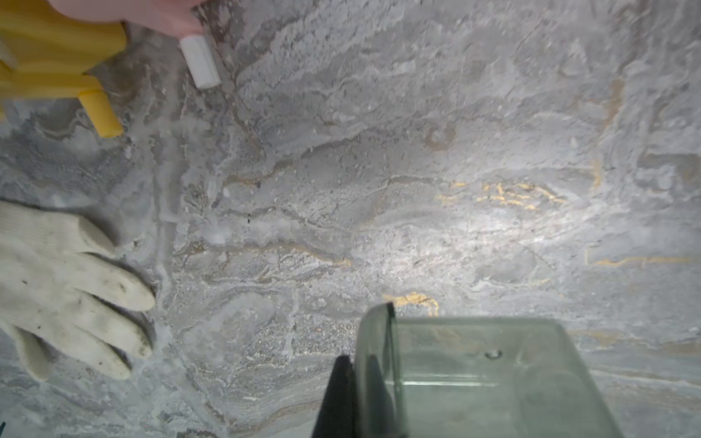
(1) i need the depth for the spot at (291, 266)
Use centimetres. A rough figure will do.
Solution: I'd estimate 18 cm.
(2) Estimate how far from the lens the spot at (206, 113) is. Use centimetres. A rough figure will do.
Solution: Somewhere near 16 cm.
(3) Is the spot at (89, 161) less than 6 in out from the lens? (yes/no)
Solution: No.
